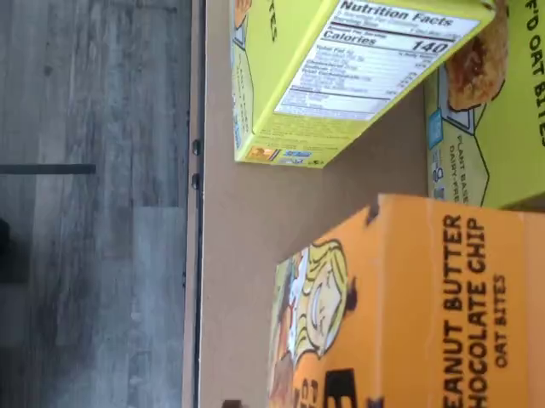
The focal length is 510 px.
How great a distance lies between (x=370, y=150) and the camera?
28.7cm

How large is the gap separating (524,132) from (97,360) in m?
0.86

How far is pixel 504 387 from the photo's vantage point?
0.379ft

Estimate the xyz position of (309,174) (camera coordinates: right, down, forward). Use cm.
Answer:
(1.6, -2.1, 27.8)

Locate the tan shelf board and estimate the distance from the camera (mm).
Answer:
(272, 212), 270 mm

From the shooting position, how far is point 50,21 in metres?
1.03

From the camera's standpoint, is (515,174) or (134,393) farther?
(134,393)

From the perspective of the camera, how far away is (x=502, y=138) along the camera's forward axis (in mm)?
224

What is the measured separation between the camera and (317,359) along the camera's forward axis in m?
0.15

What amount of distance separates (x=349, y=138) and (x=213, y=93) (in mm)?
88

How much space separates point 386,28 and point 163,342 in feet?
2.85

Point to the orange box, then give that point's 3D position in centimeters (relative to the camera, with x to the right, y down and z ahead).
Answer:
[426,297], at (3.3, 1.9, 11.7)

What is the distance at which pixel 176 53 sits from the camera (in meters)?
1.06

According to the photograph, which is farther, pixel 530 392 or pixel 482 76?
pixel 482 76

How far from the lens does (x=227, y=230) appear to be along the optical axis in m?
0.26

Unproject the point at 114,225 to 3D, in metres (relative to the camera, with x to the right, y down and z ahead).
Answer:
(-0.308, 0.023, 0.960)

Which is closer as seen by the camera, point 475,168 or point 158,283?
point 475,168

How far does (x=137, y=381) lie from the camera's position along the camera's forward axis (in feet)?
2.98

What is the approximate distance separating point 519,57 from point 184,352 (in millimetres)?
768
